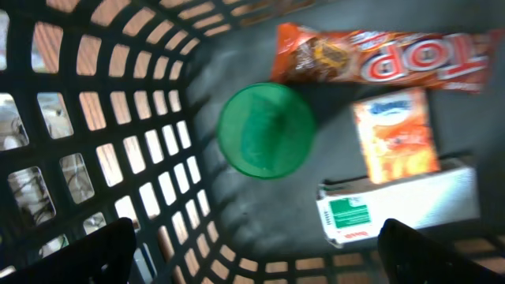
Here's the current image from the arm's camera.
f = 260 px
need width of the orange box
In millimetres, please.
55 mm

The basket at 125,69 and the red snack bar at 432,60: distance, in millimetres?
231 mm

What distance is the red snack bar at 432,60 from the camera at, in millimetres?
202 mm

